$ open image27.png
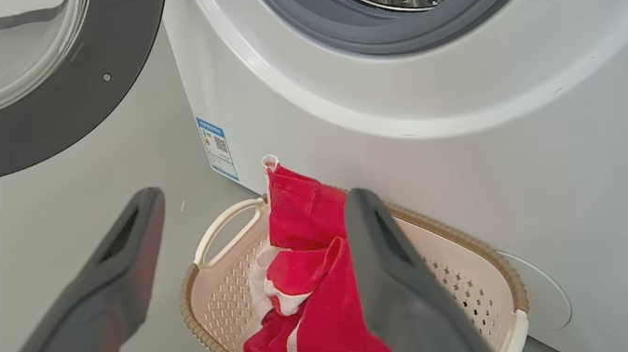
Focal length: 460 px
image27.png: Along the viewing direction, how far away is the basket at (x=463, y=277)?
The scene depth at the basket at (x=463, y=277) is 48.0 cm.
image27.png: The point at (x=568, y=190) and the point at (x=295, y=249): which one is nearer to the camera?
Depth-wise, of the point at (x=568, y=190) and the point at (x=295, y=249), the nearer is the point at (x=568, y=190).
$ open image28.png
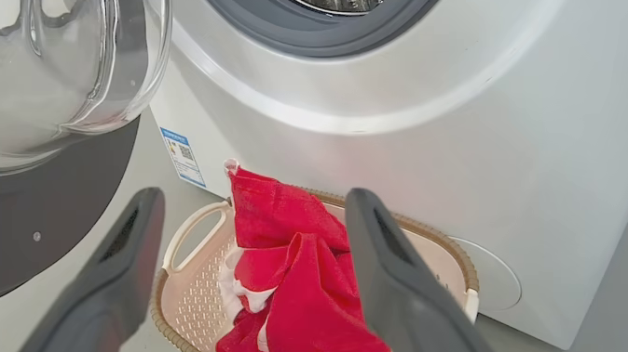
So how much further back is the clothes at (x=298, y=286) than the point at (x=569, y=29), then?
Seen from the camera, the clothes at (x=298, y=286) lie further off than the point at (x=569, y=29) by about 11.4 cm.
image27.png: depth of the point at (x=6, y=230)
The z-distance from the camera to the point at (x=6, y=230) is 75.7 cm.
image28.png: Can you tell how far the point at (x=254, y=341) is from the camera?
From the lens, the point at (x=254, y=341) is about 48.1 cm away.
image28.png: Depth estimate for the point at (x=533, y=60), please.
The distance between the camera and the point at (x=533, y=60) comes out to 32.8 cm.
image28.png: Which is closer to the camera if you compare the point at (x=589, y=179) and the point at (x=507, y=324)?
For the point at (x=589, y=179) versus the point at (x=507, y=324), closer to the camera is the point at (x=589, y=179).
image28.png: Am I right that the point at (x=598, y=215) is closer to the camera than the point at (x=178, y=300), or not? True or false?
True.
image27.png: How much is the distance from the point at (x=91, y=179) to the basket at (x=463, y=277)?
Measured point to point, the point at (x=91, y=179) and the basket at (x=463, y=277) are 66.9 cm apart.
